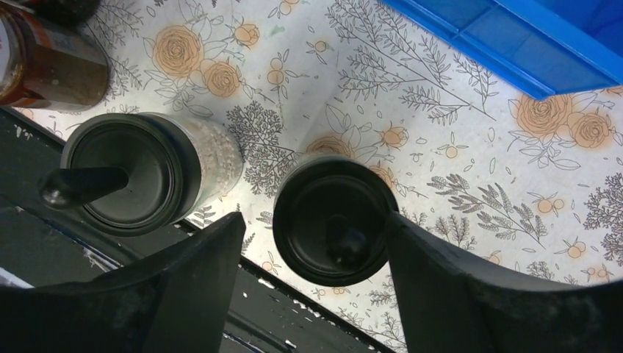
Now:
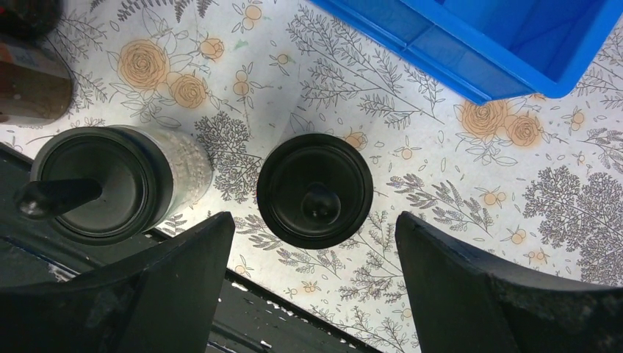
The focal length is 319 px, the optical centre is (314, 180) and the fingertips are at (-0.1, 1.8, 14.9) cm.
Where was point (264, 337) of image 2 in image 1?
[289, 337]
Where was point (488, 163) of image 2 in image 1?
[545, 166]
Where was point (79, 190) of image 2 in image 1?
[105, 180]
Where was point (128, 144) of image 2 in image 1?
[156, 133]
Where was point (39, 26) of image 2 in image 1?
[79, 12]
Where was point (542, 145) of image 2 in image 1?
[613, 148]
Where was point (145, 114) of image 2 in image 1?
[178, 102]
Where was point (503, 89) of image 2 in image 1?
[571, 81]
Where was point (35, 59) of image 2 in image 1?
[74, 45]
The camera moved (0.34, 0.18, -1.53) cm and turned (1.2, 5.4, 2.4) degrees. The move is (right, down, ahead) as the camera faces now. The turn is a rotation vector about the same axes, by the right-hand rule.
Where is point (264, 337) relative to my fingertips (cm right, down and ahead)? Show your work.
Match in image 1: (289, 337)
Lens distortion: small, but there's too little parallax to triangulate reliably
Estimated depth ≈ 28.9 cm
Right of the camera ≈ -4.6 cm
Down from the camera ≈ 14.4 cm
From the fingertips = (right, down, depth) - fingertips = (-4.6, 14.4, 28.9) - (-0.1, 1.8, 14.9) = (-4.5, 12.6, 14.0) cm
Between the fingers? no
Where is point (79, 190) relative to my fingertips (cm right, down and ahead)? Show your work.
Match in image 1: (105, 180)
Lens distortion: small
Without the rotation = (105, 180) rotated by (-1.2, -5.4, -2.4) degrees = (59, 197)
Shift in x = 59 - 79 = -20 px
Pixels from centre = 59 - 314 = -255 px
Depth = (focal length * move right - pixels from centre * move ahead) / shift = (319 * 0.34 - (-255) * (-1.53)) / (-20) = (108.46 - 390.15) / (-20) = -281.69 / (-20) = 14.1 cm
Right of the camera = (x - centre x) * depth / focal length = (79 - 314) * 14.1 / 319 = -10.4 cm
Down from the camera = (y - centre y) * depth / focal length = (190 - 180) * 14.1 / 319 = 0.4 cm
From the fingertips = (right, down, depth) - fingertips = (-10.4, 0.4, 14.1) - (-0.1, 1.8, 14.9) = (-10.3, -1.4, -0.8) cm
Between the fingers? no
